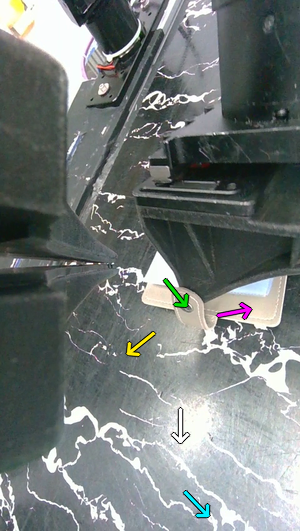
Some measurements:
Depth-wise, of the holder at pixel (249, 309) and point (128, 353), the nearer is the holder at pixel (249, 309).
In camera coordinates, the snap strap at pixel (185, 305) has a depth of 17 centimeters.
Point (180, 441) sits 19 centimeters from the camera.
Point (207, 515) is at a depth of 17 centimeters.
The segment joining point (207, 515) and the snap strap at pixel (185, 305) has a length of 13 centimeters.
